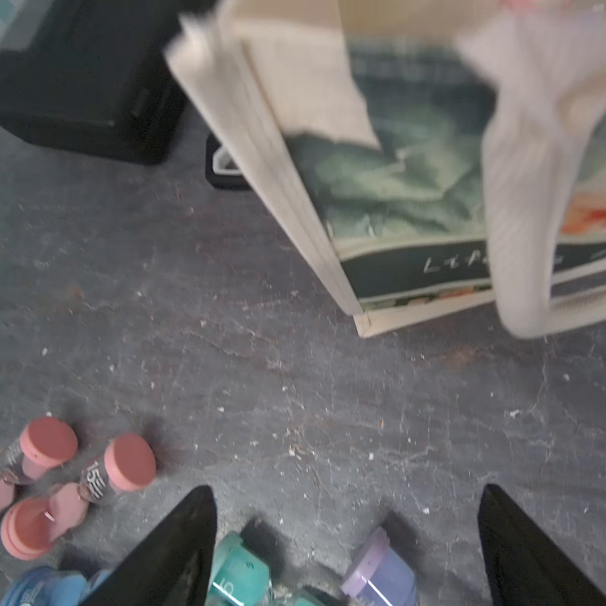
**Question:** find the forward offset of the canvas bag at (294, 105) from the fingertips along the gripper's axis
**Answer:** 0.035 m

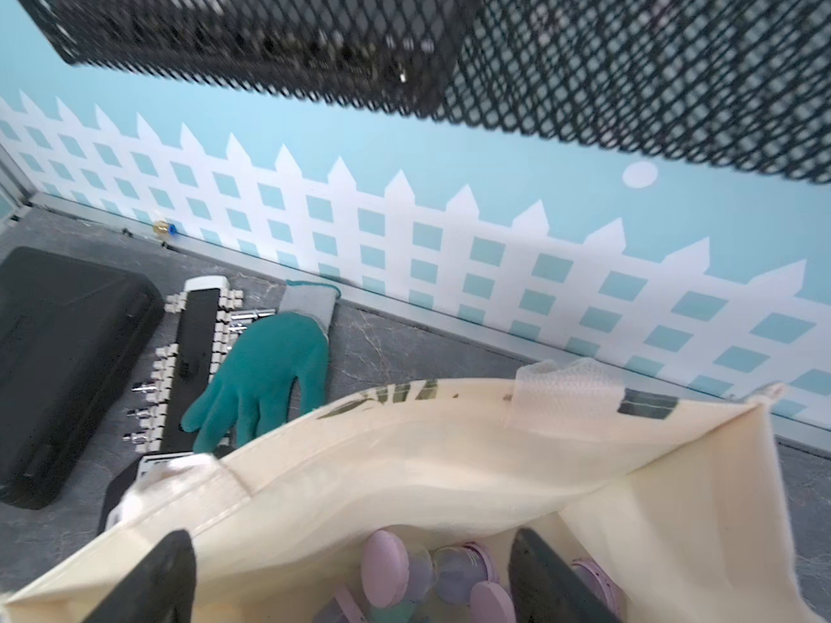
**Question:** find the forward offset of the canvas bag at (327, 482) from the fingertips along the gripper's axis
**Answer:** 0.096 m

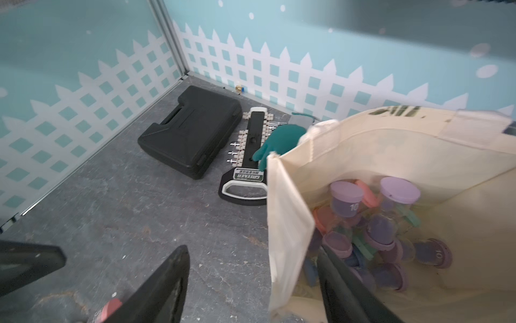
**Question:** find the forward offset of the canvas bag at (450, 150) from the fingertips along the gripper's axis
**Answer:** 0.124 m

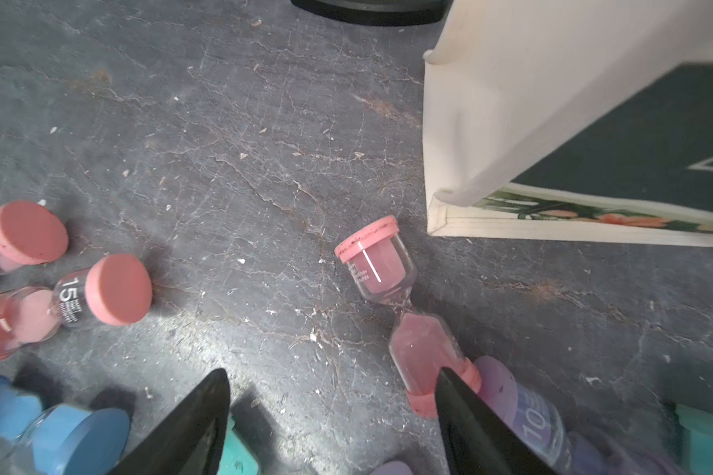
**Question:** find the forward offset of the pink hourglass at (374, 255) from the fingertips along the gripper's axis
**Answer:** 0.072 m

